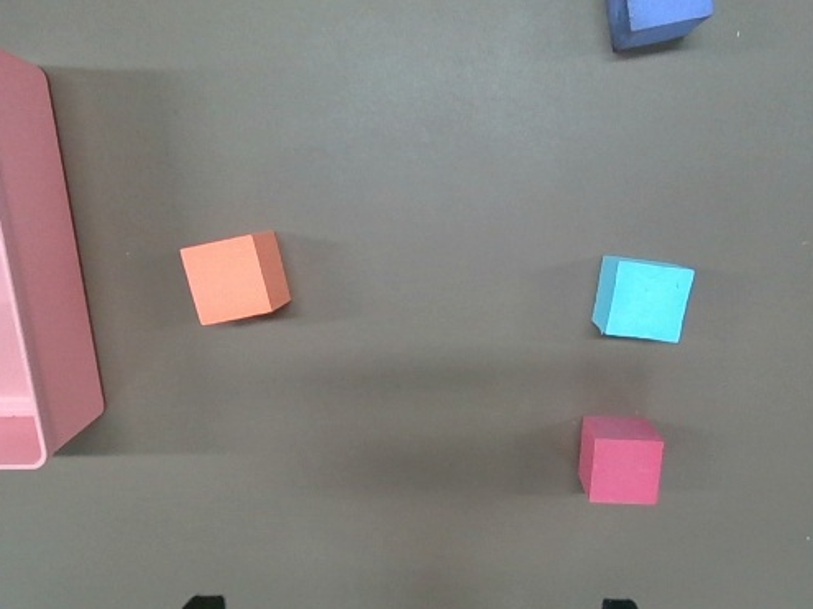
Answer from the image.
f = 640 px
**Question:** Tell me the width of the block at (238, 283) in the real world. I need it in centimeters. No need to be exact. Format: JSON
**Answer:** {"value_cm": 8}

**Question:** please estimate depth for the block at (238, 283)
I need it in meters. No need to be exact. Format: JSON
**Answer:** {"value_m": 0.50}

